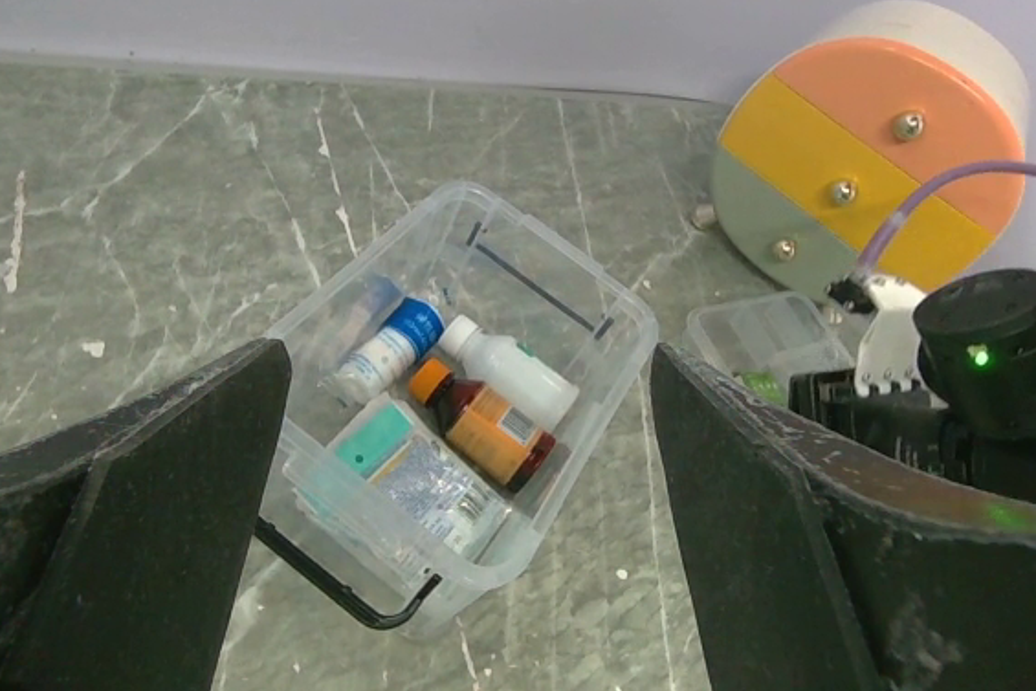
The span of the white bottle at <494, 360> along its longest direction is 3.9 inches.
The depth of the orange cap at <433, 371> is 18.5 inches.
